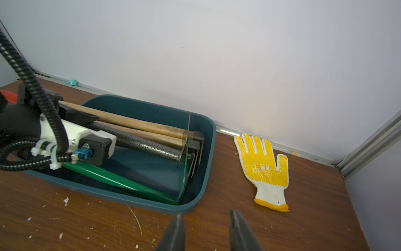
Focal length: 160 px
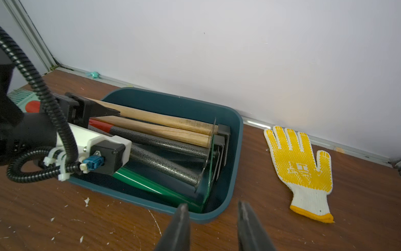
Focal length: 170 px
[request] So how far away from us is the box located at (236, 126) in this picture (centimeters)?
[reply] 39.4 cm
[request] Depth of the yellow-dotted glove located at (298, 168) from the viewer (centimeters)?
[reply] 37.5 cm
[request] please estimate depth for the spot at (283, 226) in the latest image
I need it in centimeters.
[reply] 31.2 cm
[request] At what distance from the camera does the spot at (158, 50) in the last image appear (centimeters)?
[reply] 47.5 cm
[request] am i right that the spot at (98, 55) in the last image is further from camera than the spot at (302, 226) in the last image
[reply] yep
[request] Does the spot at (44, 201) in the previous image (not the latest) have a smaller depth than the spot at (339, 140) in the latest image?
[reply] yep
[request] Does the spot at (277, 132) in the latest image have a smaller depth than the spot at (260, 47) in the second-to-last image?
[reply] nope
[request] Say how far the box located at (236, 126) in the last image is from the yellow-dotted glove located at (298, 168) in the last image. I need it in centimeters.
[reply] 15.9 cm
